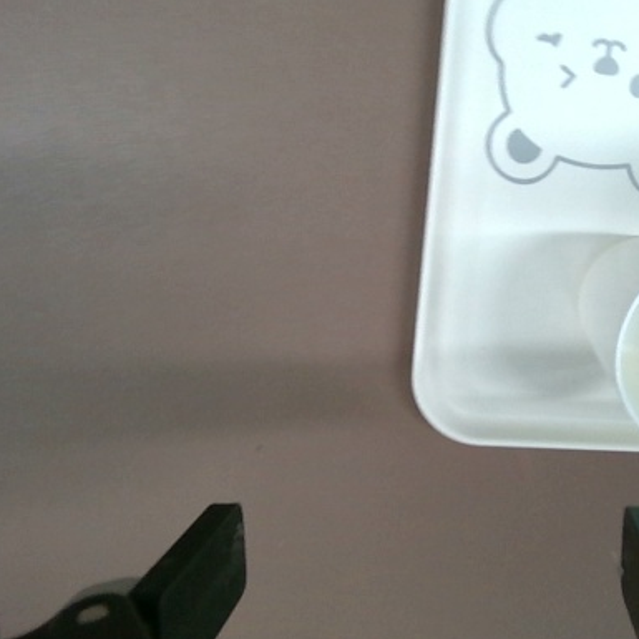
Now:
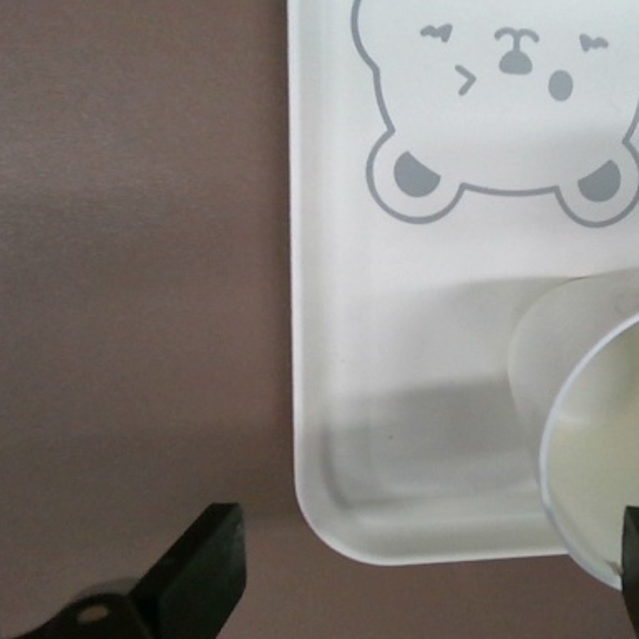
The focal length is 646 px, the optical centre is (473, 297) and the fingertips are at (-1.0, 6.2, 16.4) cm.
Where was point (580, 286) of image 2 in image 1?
out of view
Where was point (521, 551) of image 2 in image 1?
[579, 445]
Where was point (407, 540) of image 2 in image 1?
[491, 426]
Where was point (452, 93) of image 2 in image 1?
[556, 86]
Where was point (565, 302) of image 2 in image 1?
[631, 251]
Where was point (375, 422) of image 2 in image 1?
[475, 335]
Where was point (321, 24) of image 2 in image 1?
[465, 26]
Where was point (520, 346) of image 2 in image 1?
[592, 282]
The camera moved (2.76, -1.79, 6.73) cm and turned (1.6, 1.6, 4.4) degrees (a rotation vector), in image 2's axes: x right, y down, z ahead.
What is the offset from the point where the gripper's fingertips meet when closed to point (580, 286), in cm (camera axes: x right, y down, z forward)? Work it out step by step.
Same point in image 1: out of view, so can't triangulate
Depth ≈ 21.0 cm
Right of the camera = (x - centre x) × depth / focal length = (580 - 473) × 21.0 / 646 = 3.5 cm
Down from the camera = (y - centre y) × depth / focal length = (286 - 297) × 21.0 / 646 = -0.4 cm
Offset = (right, down, depth) - fingertips = (3.5, -0.4, 21.0) - (-1.0, 6.2, 16.4) = (4.5, -6.6, 4.6) cm
If I closed now, would that point be between the fingertips? no
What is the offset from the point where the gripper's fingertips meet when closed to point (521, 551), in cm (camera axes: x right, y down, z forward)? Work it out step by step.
Same point in image 1: (579, 445)
Lens distortion: small
With the camera's turn undone = (579, 445) rotated by (-1.6, -1.6, -4.4) degrees = (573, 455)
Disparity in y = 455 - 551 = -96 px
Pixels from centre = 455 - 297 = 158 px
Depth = (focal length × move down - pixels from centre × move ahead) / disparity = (646 × (-1.79) - 158 × 6.73) / (-96) = (-1156.34 - 1063.34) / (-96) = -2219.68 / (-96) = 23.1 cm
Right of the camera = (x - centre x) × depth / focal length = (521 - 473) × 23.1 / 646 = 1.7 cm
Down from the camera = (y - centre y) × depth / focal length = (551 - 297) × 23.1 / 646 = 9.1 cm
Offset = (right, down, depth) - fingertips = (1.7, 9.1, 23.1) - (-1.0, 6.2, 16.4) = (2.7, 2.9, 6.7) cm
If I closed now, would that point be between the fingertips? no
